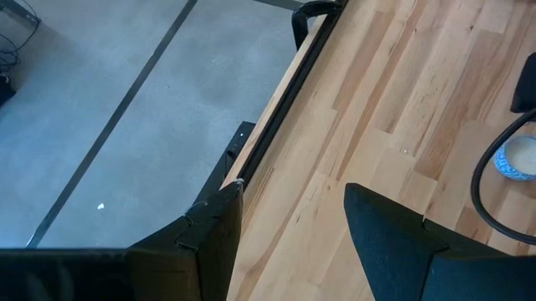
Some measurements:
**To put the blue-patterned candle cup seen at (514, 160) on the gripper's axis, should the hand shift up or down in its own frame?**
down

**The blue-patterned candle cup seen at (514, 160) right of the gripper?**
yes

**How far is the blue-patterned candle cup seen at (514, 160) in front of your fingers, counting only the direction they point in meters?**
0.259

